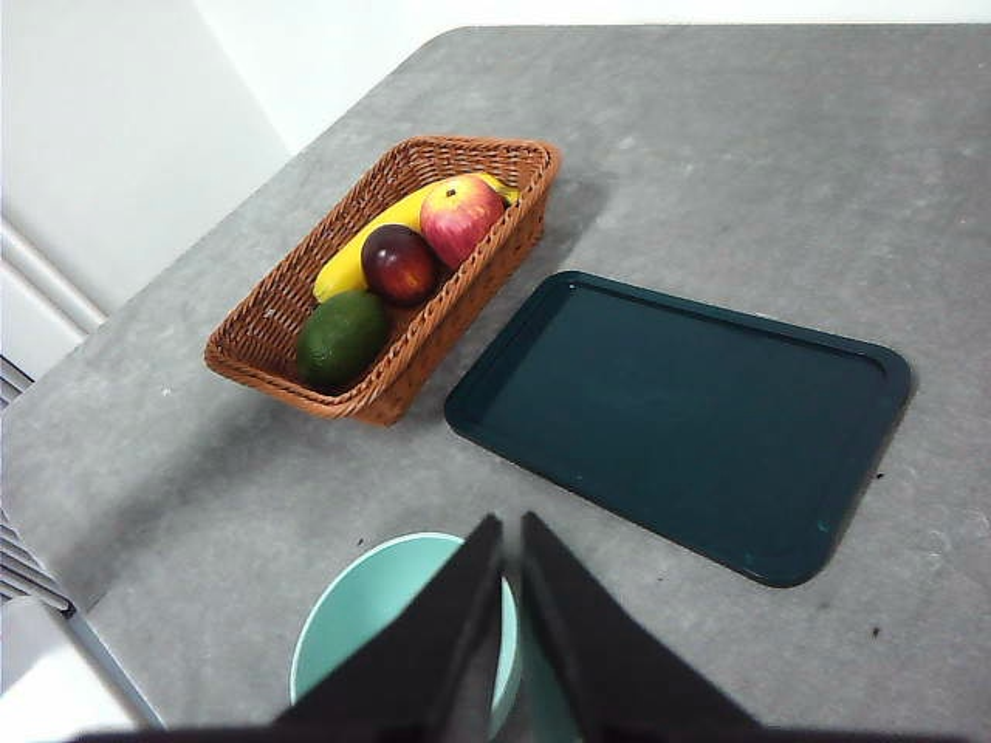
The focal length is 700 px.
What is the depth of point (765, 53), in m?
0.666
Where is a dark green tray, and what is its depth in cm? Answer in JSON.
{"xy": [683, 418], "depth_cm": 43.1}
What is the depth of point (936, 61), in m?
0.574
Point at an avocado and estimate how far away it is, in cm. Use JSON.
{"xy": [344, 336], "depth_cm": 51.6}
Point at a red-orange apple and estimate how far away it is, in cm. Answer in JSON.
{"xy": [460, 220], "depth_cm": 53.8}
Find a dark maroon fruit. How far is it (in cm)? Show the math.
Position in the image: (398, 262)
Endpoints: (398, 225), (398, 307)
Size in the image = 307 - 225 = 82 px
Actual size ~ 6.5 cm
Distance = focal length * actual size / size in the image = 700 * 6.5 / 82 = 55.5 cm
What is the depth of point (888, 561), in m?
0.345
